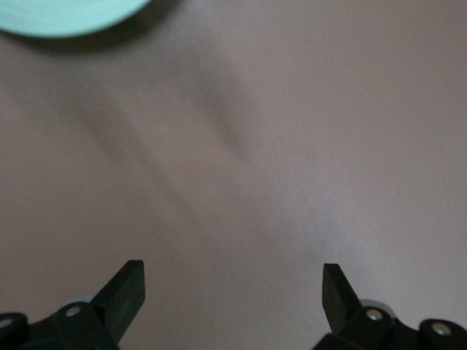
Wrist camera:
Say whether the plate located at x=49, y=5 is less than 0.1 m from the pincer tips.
No
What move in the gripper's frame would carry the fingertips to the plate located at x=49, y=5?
Left 0.120 m; up 0.161 m; forward 0.043 m
